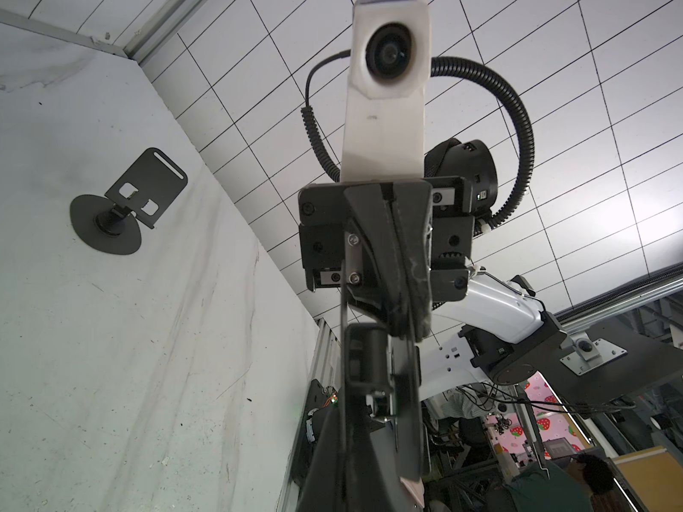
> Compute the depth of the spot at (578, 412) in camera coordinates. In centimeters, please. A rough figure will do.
59 centimeters
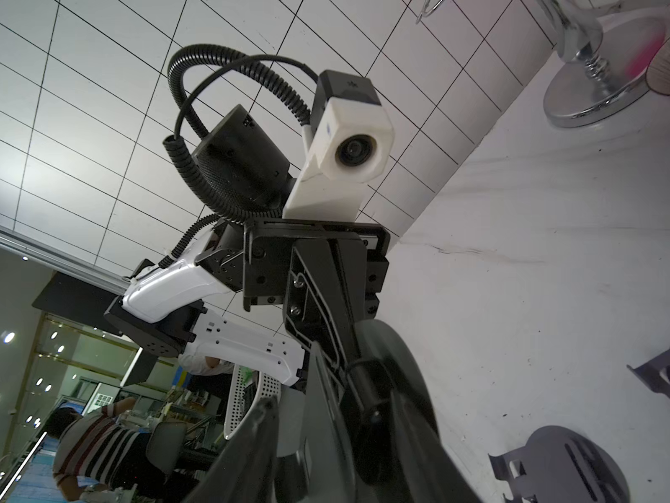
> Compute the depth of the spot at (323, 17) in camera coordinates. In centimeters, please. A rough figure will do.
53 centimeters
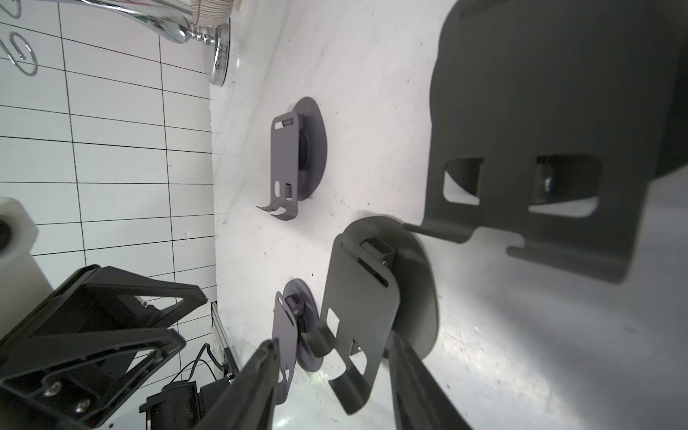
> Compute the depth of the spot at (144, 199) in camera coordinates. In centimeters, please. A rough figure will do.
61 centimeters
